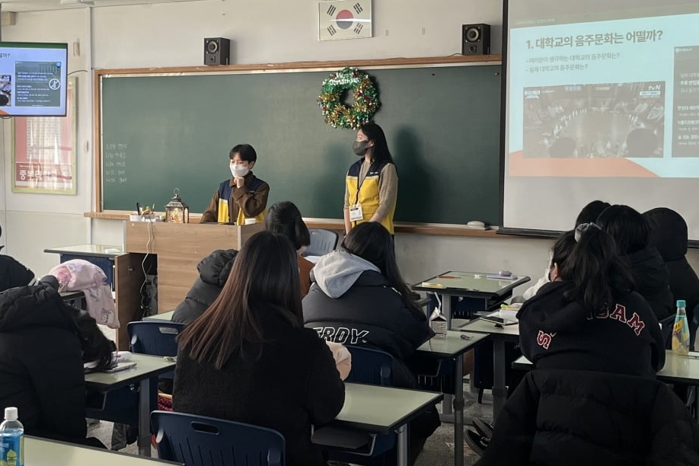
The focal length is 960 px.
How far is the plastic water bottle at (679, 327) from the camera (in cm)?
397.9
